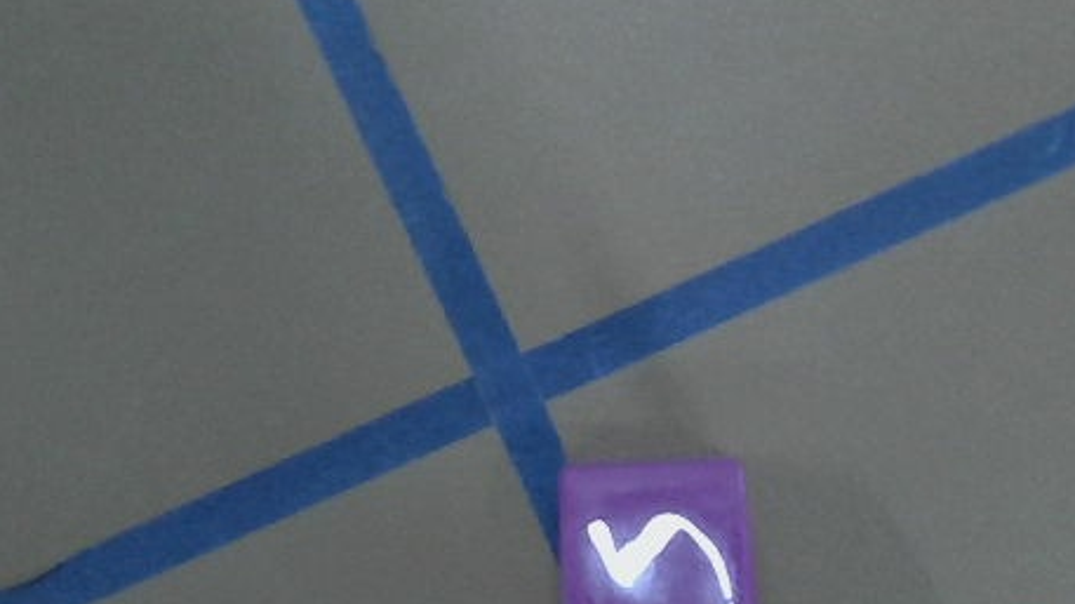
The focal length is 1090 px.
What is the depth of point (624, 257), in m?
0.200
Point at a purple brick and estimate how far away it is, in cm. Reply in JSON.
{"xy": [655, 534], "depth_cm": 17.5}
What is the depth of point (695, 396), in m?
0.201
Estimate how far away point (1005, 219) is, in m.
0.199
